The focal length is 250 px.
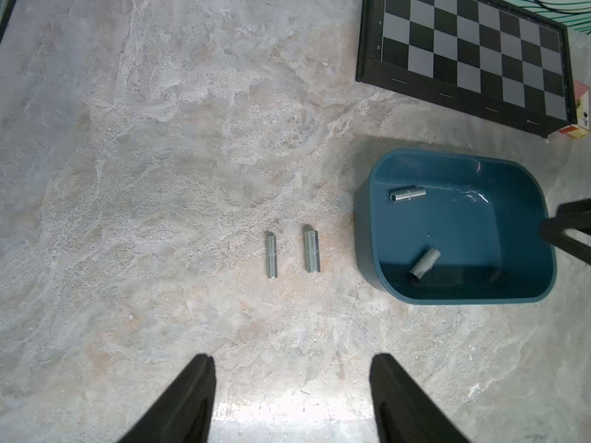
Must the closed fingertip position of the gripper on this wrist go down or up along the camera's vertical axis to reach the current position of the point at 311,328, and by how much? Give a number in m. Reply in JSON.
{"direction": "down", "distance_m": 0.068}

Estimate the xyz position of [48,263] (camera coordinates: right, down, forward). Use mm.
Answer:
(-257, 41, 253)

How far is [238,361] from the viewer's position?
10.74 inches

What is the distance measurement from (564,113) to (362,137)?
0.329 m

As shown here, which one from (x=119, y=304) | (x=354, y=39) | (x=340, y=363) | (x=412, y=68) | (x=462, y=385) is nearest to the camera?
(x=119, y=304)

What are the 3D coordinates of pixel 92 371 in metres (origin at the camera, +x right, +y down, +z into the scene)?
(-0.203, 0.140, 0.244)

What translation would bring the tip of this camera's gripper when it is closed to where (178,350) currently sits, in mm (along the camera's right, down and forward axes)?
(-124, 77, 168)

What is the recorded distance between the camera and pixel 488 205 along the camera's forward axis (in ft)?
1.243

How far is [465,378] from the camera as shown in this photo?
32.0cm

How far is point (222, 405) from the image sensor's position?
263 millimetres

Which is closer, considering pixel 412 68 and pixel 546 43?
pixel 412 68

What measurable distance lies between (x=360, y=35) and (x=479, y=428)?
1.758 feet

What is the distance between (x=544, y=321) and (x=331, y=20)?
52.4 centimetres

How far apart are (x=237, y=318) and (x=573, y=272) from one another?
1.660ft

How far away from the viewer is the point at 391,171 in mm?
324

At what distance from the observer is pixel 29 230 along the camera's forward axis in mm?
255

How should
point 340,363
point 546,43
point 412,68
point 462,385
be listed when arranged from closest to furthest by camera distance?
1. point 340,363
2. point 462,385
3. point 412,68
4. point 546,43

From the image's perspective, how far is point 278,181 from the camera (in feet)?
1.054

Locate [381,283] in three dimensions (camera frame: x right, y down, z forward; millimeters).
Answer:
(89, 61, 259)

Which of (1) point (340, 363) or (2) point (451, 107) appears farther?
(2) point (451, 107)

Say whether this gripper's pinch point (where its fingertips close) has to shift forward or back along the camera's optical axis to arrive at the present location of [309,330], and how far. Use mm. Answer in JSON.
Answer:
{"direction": "forward", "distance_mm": 199}

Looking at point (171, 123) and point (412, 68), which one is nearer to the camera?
point (171, 123)

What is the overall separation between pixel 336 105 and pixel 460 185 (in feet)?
0.699

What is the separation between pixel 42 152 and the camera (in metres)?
0.272

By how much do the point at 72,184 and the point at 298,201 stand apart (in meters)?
0.255

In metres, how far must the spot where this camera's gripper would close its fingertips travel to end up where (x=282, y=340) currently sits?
0.207

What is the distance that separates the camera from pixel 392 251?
0.332 metres
